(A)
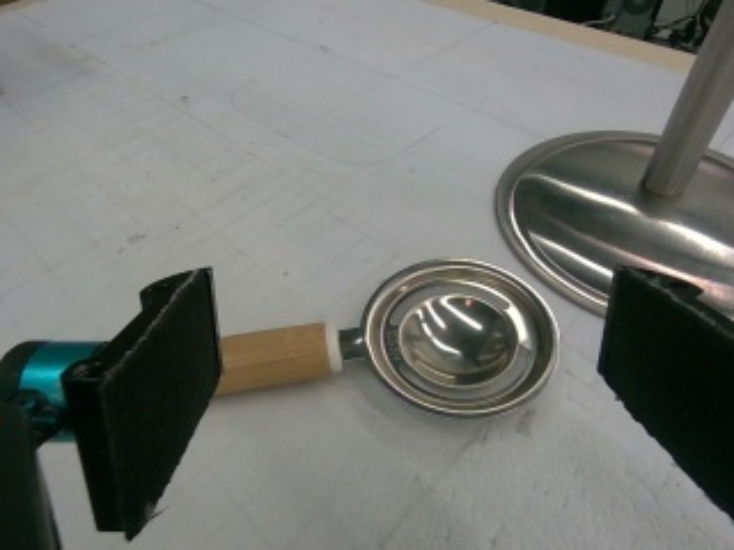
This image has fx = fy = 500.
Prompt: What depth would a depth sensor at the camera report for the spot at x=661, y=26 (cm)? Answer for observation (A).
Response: 177.6 centimetres.

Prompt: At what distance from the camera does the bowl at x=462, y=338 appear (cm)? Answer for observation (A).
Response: 18.8 centimetres.

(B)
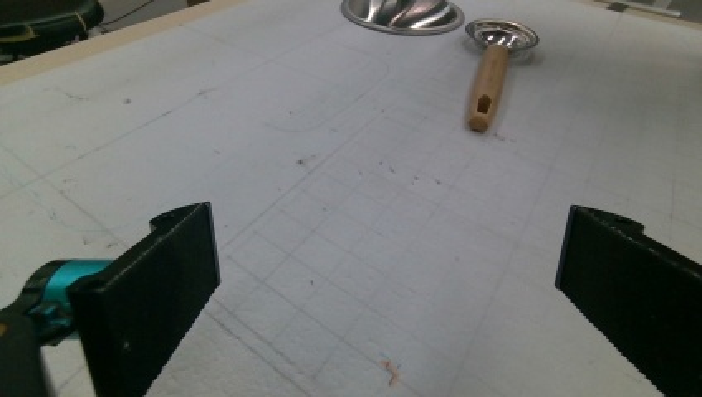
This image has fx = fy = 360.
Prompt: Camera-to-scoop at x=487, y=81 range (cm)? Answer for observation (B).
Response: 30.5 centimetres.

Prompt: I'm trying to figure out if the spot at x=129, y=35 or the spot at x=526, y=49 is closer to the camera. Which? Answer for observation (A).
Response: The spot at x=526, y=49.

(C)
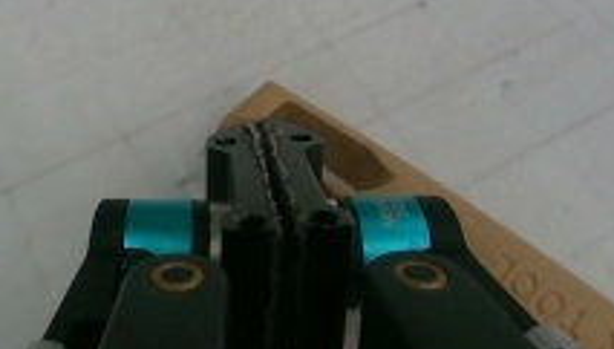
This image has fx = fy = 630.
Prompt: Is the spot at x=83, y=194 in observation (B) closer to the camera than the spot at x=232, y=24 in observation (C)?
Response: No.

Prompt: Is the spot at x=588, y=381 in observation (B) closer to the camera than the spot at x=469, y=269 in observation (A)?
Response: Yes.

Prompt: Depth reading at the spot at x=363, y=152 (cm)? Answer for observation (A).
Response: 28.8 centimetres.

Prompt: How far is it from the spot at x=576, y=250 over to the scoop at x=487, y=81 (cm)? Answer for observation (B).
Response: 25.3 centimetres.

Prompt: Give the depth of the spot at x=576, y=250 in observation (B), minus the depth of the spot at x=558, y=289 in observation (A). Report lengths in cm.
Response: -12.4 centimetres.

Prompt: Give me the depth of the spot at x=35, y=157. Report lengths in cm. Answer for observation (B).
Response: 22.5 centimetres.

